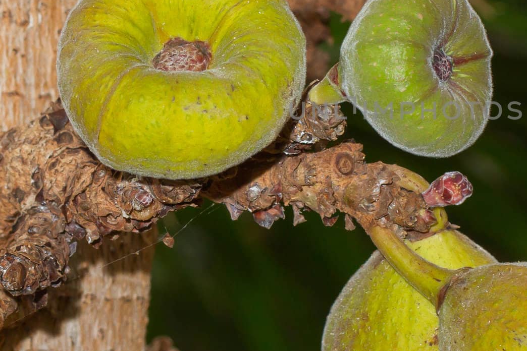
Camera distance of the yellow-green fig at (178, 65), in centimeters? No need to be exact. approximately 24 cm
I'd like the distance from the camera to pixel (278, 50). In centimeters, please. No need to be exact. approximately 23 cm
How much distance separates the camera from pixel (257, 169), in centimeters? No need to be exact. approximately 25 cm
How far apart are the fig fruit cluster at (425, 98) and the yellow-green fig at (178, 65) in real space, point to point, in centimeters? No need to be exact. approximately 4 cm
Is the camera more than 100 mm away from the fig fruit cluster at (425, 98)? yes
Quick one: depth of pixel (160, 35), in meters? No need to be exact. approximately 0.24 m
